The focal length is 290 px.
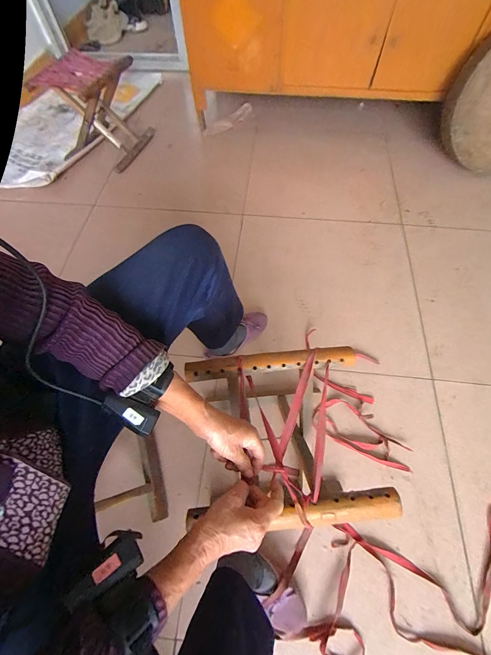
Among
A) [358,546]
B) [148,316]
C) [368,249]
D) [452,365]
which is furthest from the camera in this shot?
[368,249]

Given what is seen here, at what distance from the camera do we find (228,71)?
3.506ft

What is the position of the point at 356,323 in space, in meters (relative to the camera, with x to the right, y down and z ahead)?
(0.338, -0.011, 0.882)

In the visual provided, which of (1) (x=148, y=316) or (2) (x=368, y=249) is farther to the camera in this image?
(2) (x=368, y=249)

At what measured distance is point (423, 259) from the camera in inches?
39.05

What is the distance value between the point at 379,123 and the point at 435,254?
2.615 ft

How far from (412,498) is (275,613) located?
0.387m

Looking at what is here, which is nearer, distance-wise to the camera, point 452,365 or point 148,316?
point 148,316

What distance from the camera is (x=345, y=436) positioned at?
0.740m

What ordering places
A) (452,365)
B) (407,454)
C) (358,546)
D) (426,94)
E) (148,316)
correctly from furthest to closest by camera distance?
(426,94) → (452,365) → (407,454) → (358,546) → (148,316)

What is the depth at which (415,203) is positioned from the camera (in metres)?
1.148

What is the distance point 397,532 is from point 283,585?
11.11 inches

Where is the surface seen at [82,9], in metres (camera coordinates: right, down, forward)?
(-0.979, -1.908, 1.732)

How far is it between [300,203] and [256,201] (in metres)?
0.173

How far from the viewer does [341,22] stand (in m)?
0.995

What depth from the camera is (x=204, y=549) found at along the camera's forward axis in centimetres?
31.5

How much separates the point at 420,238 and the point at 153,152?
1187 millimetres

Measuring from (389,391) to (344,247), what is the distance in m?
0.512

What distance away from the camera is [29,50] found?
1.478 m

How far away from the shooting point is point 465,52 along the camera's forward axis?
1014 millimetres

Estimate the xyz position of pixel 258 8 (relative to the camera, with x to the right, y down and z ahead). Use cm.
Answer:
(4.3, -106.2, 95.9)

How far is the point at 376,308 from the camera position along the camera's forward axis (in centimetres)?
90.9

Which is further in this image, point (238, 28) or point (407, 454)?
point (238, 28)
